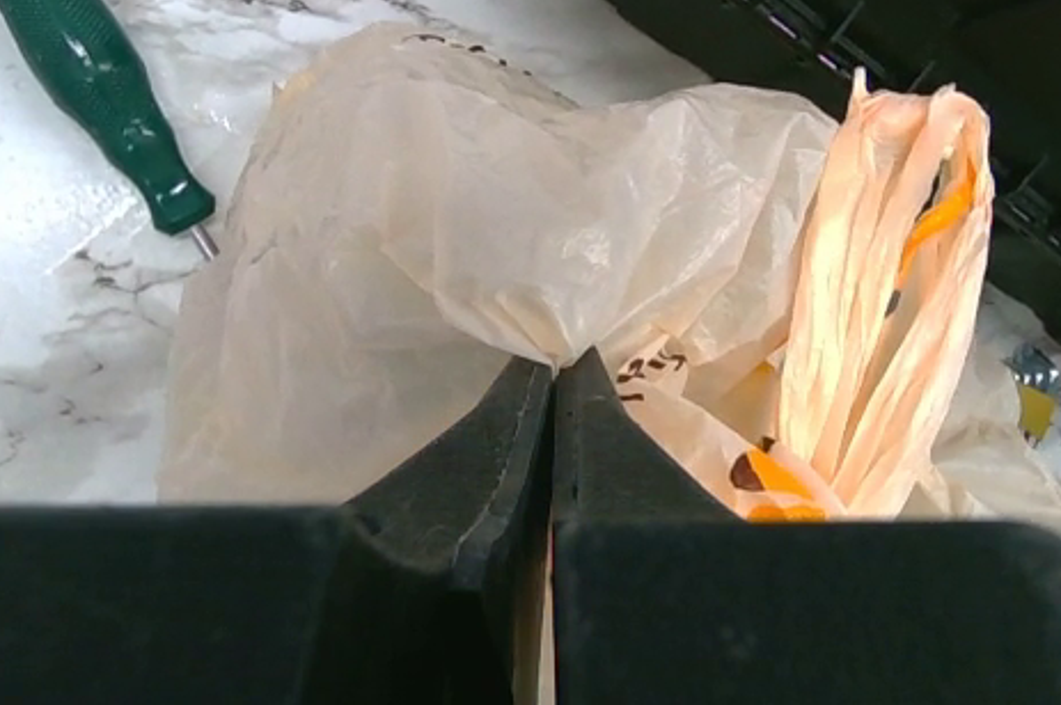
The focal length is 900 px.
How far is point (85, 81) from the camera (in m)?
0.253
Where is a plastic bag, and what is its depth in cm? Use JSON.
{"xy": [608, 204], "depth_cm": 14.7}
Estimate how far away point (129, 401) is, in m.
0.274
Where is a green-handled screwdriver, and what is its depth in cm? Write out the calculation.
Location: (74, 44)
Opposite edges: (75, 123), (146, 76)
Size in the image = √((146 − 75)² + (123 − 76)²) = 85 px
True size ≈ 2.4 cm
Depth = focal length × true size ÷ size in the image = 900 × 2.4 ÷ 85 = 25.4 cm
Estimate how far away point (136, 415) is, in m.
0.275
